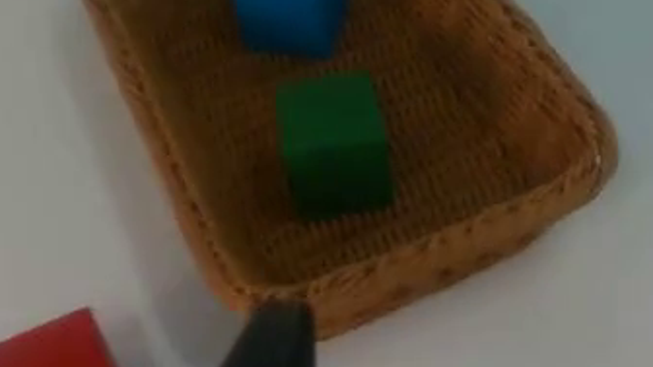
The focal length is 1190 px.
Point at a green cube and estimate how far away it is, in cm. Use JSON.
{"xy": [331, 129], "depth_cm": 55.7}
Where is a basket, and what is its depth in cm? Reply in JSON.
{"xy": [500, 138], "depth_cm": 60.7}
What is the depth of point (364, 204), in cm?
58.0
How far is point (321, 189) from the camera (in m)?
0.567
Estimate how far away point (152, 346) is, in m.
0.558
